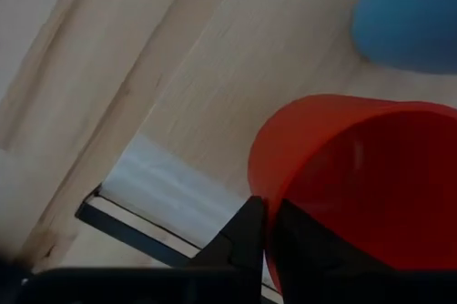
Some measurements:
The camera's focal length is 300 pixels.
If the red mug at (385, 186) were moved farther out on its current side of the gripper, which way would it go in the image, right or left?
right
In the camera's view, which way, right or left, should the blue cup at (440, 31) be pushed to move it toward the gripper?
left
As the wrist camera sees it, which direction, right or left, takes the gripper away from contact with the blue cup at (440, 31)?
left
